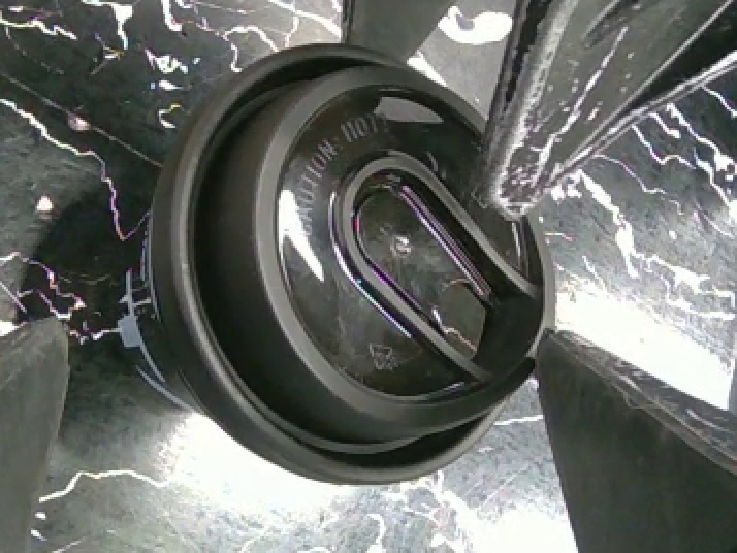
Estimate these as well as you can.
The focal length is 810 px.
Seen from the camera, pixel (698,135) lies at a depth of 0.379 metres.
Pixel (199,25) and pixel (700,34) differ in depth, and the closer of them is pixel (700,34).
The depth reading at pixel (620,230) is 0.344 metres.
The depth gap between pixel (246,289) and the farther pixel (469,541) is 0.146 metres.
